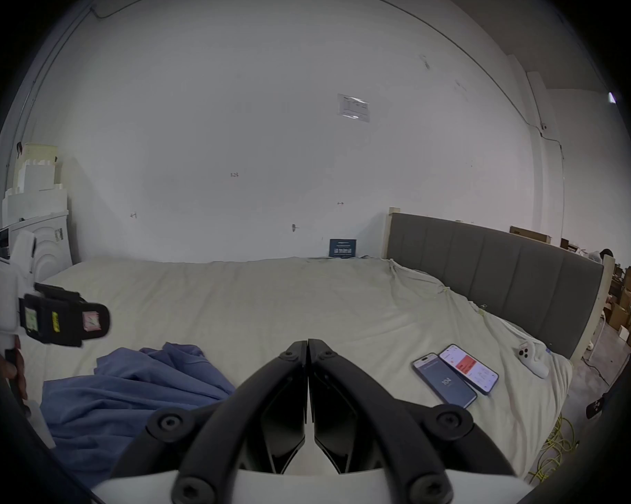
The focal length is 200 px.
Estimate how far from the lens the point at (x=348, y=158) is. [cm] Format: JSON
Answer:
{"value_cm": 108.8}
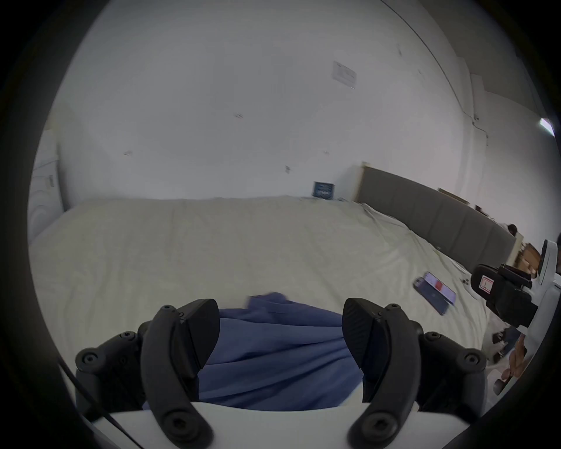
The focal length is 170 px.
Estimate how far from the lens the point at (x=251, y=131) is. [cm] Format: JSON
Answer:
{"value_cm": 84.1}
